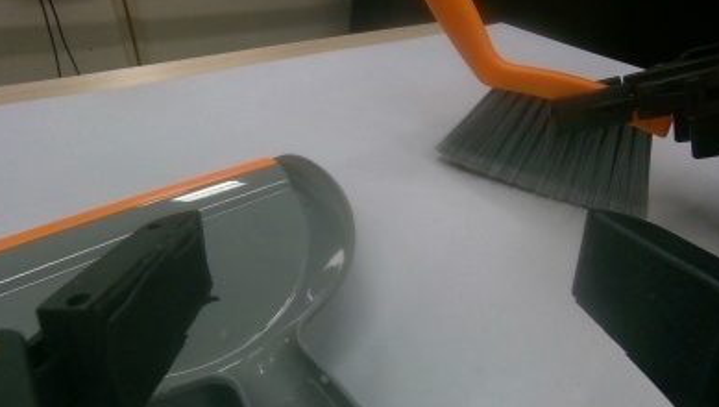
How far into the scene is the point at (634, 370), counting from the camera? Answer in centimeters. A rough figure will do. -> 18
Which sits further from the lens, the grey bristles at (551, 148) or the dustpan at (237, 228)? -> grey bristles
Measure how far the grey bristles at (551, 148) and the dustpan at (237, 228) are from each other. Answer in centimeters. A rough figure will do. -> 22
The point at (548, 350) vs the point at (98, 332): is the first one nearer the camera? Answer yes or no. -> no
